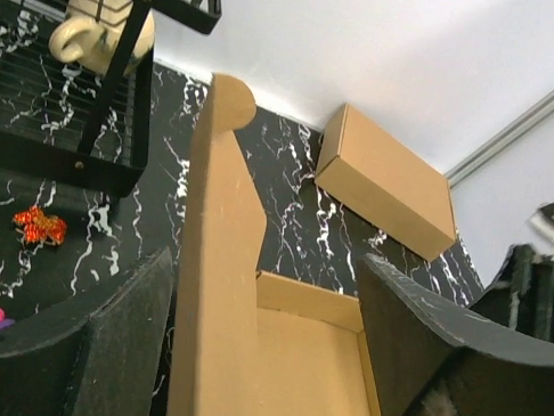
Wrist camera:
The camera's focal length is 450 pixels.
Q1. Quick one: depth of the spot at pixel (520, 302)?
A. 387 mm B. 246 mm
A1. A

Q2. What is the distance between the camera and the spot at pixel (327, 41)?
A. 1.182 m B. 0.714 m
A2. B

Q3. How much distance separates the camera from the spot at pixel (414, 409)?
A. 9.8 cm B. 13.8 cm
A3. A

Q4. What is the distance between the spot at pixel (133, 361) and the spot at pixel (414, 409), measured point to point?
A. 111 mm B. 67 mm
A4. B

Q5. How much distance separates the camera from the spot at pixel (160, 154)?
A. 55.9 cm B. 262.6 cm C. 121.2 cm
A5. A

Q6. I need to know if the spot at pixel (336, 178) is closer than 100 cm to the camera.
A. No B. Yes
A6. B

